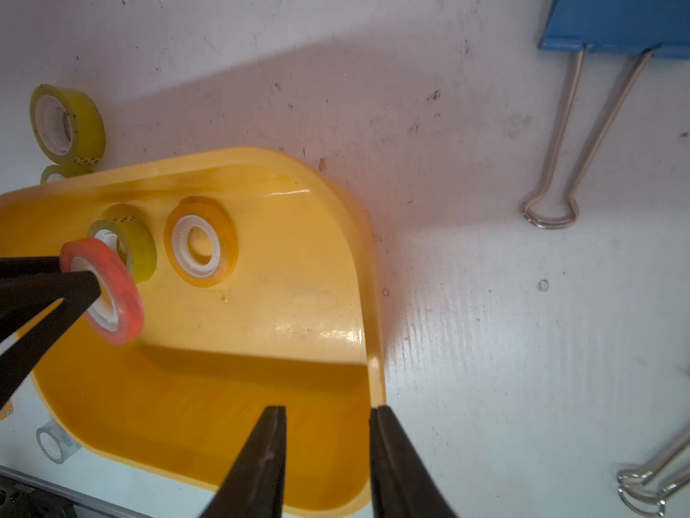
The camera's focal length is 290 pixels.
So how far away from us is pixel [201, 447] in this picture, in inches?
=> About 7.3 in.
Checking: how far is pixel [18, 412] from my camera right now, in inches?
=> Close to 14.2 in.
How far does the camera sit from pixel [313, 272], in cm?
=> Maybe 18.2 cm.
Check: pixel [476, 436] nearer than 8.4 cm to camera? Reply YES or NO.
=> NO
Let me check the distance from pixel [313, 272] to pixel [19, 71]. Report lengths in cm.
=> It's about 27.5 cm.
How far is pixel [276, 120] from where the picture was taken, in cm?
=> I'd estimate 16.6 cm.
